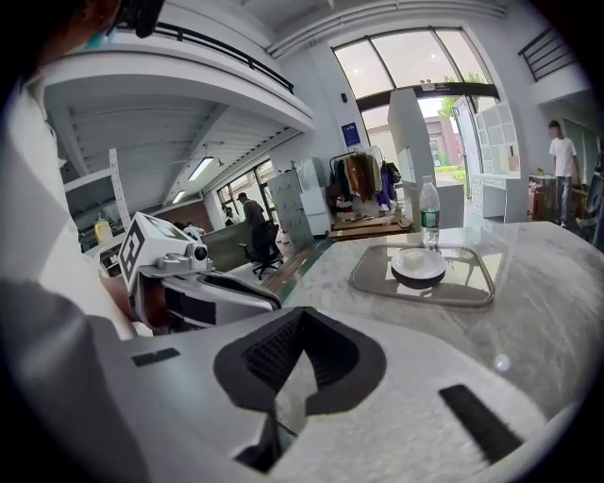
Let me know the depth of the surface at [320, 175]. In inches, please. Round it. About 113 in from the camera.
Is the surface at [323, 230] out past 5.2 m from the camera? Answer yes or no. No
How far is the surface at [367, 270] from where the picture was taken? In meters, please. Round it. Depth: 0.40 m.
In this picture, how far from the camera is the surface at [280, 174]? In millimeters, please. Its depth is about 3068 mm.
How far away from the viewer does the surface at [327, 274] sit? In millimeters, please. Its depth is about 447 mm.
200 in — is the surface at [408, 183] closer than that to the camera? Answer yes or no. Yes
